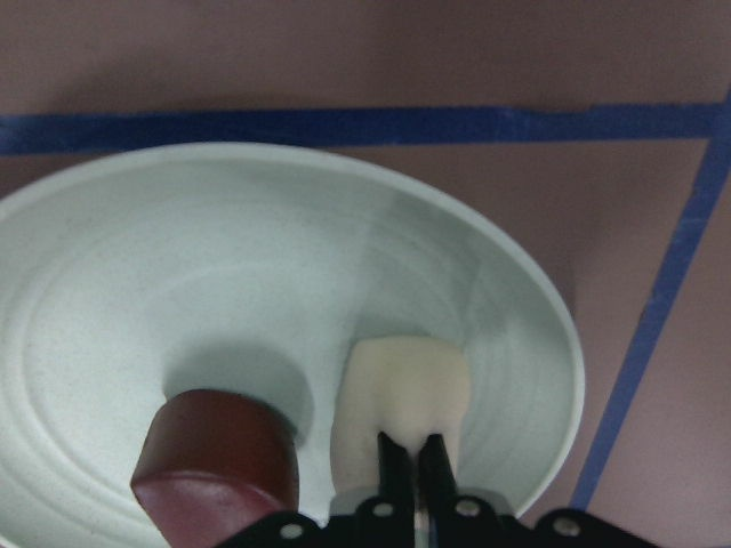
Measured from the camera, the spot at [120, 362] is 16.6 centimetres away.
The depth of the spot at [152, 23] is 11.6 centimetres.
The camera is separated from the spot at [451, 38] by 12.3 centimetres.
From the look of it, the spot at [235, 34] is 11.9 centimetres from the camera.
The spot at [664, 77] is at a depth of 13.3 centimetres.
With the spot at [355, 501] set to zero depth, the spot at [1, 385] sits at 3.8 centimetres.
The distance from the spot at [235, 34] to the spot at [451, 38] is 5.0 centimetres.
